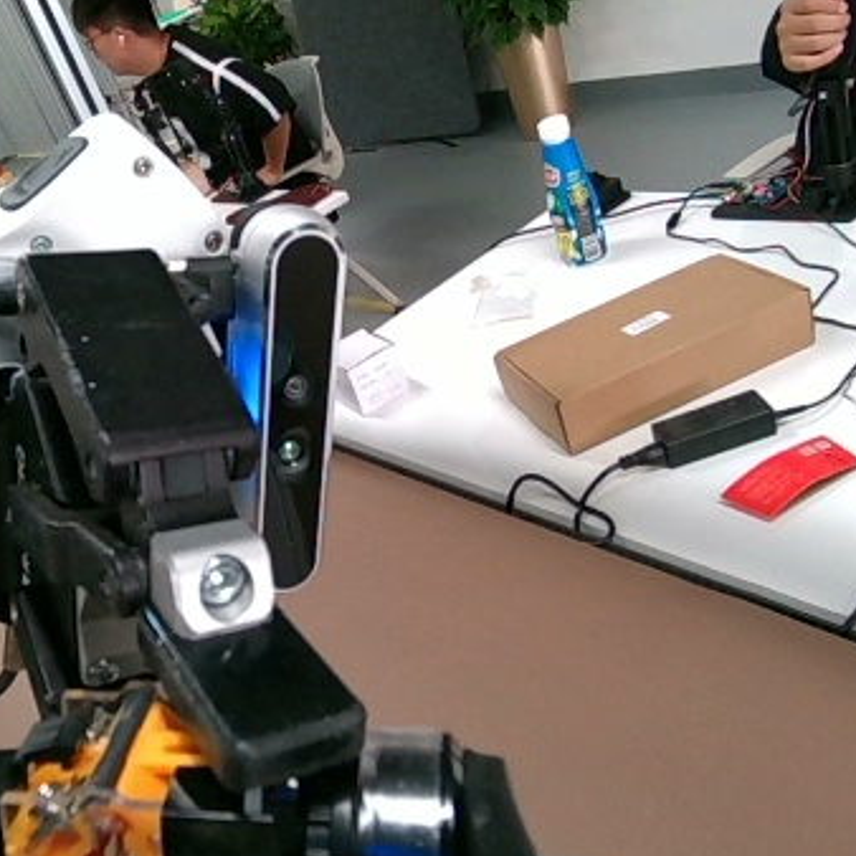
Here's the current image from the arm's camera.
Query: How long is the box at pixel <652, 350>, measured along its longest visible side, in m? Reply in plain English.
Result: 0.320 metres, roughly.
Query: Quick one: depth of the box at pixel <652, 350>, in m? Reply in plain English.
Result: Estimated at 1.041 metres.
